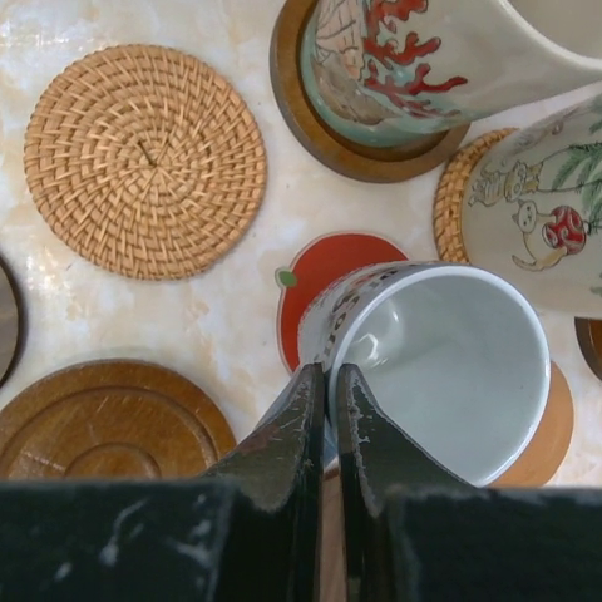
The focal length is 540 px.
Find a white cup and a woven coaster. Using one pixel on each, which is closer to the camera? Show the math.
White cup: at (435, 326), depth ≈ 19.5 cm
Woven coaster: at (143, 144), depth ≈ 23.3 cm
Compare the depths: 19.5 < 23.3
Closer to the camera: white cup
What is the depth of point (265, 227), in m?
0.259
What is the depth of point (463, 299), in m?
0.171
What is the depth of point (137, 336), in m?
0.240
